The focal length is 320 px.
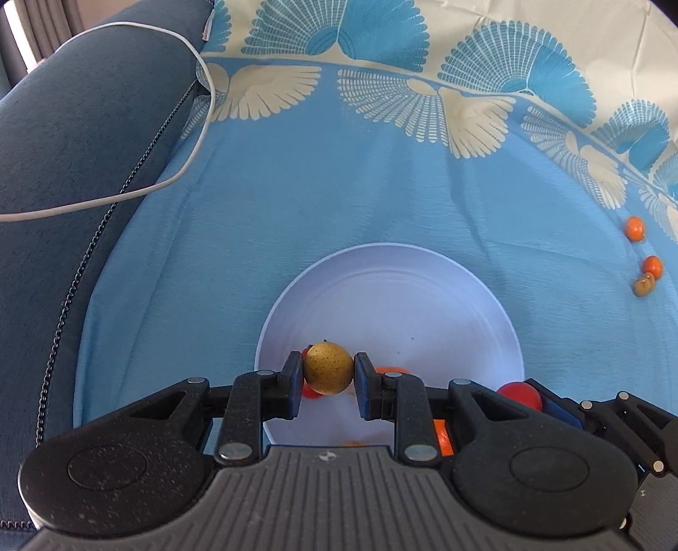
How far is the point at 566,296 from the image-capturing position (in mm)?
258

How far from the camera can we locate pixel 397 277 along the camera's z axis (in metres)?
0.239

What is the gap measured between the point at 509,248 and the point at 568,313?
0.093 metres

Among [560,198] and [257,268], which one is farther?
[560,198]

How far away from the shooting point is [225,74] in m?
0.343

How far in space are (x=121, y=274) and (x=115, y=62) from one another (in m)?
0.206

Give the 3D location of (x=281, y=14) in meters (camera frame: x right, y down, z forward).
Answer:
(-0.066, -0.360, 0.303)

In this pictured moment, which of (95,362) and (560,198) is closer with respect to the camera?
(95,362)

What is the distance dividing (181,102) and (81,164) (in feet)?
0.588

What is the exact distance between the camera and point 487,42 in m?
0.311

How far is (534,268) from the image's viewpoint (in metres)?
0.270

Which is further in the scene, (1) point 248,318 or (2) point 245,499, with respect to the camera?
(1) point 248,318

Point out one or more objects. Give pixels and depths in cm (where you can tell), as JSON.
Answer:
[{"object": "white cable", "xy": [127, 195]}, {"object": "small yellow-brown fruit", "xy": [329, 368], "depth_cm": 12.9}, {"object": "blue cloth", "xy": [339, 191], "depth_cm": 28.3}]

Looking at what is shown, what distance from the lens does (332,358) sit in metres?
0.131

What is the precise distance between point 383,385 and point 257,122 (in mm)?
333

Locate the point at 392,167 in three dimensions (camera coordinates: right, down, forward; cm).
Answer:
(6.2, -11.7, 29.9)

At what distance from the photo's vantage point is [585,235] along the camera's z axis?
295mm

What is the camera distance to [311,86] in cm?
36.3
